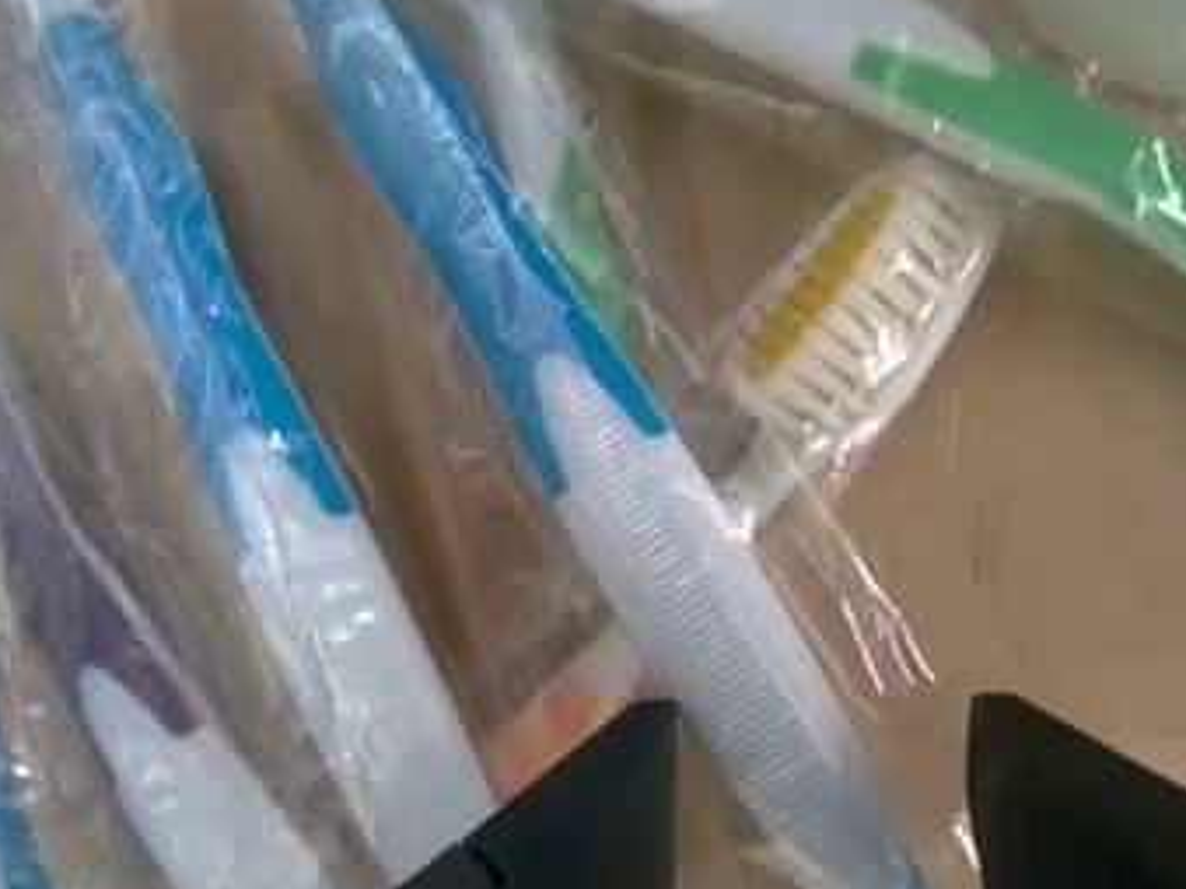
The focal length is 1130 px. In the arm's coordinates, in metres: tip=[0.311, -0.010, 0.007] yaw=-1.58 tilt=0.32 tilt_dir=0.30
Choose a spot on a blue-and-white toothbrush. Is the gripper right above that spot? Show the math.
Blue-and-white toothbrush: pixel (638, 544)
Going straight down, the gripper lands at: (842, 724)
Offset right in the image: about -0.020 m
Offset up in the image: about 0.019 m
Image right, in the arm's axes = (cos(yaw), sin(yaw)) = (cos(-1.58), sin(-1.58)) = (-0.009, -1.000)
Image up, in the arm's axes = (-sin(yaw), cos(yaw)) = (1.000, -0.009)
Move = offset right * image right + offset up * image up = -0.020 * (-0.009, -1.000) + 0.019 * (1.000, -0.009) = (0.019, 0.020) m
Target = tip + move = (0.311, -0.010) + (0.019, 0.020) = (0.330, 0.010) m
Distance to move = sqrt(0.019^2 + 0.020^2) = 0.028 m
Lined up (within 0.02 m)? 0.028 >= 0.02, so no
